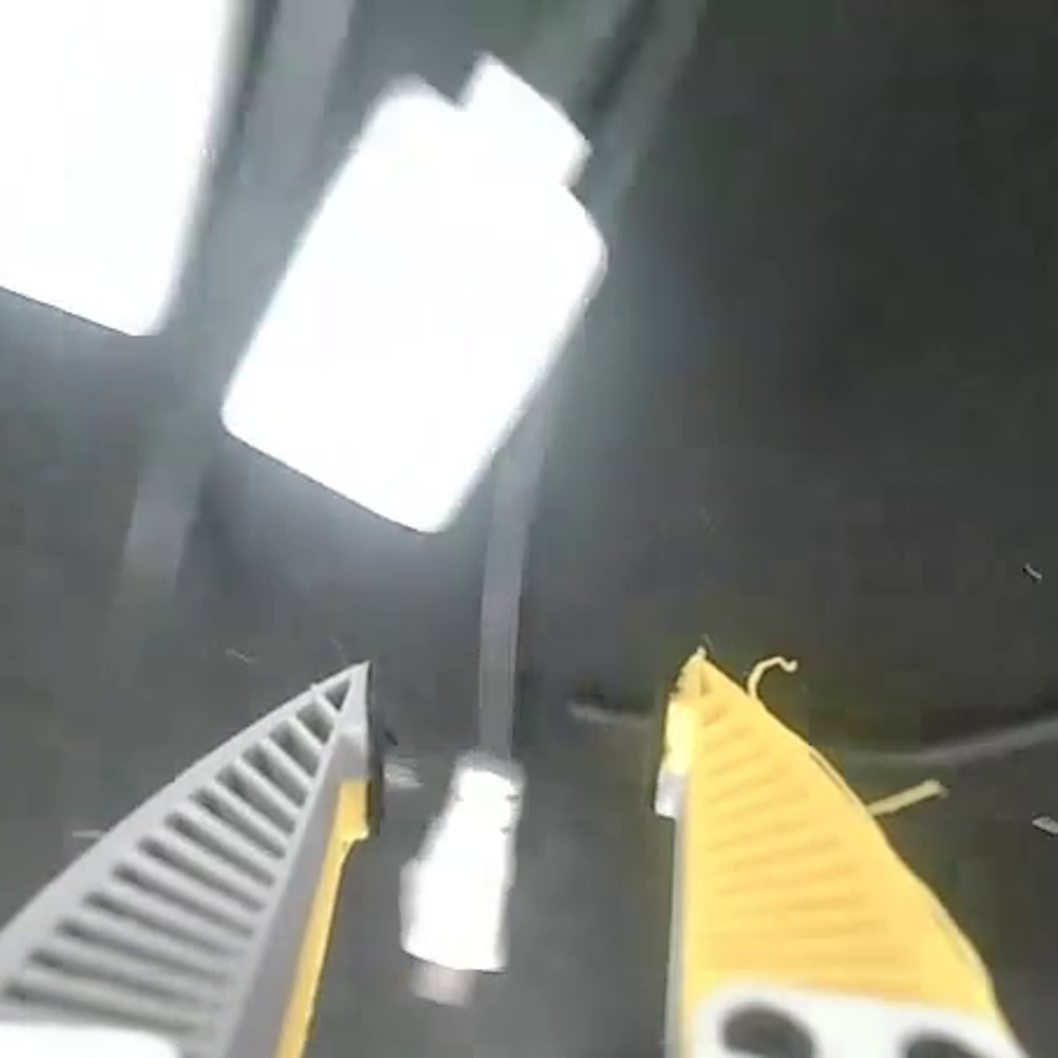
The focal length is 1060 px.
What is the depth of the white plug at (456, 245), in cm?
13.6
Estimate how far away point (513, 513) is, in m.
0.169
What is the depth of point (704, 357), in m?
0.158
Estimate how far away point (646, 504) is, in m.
0.170
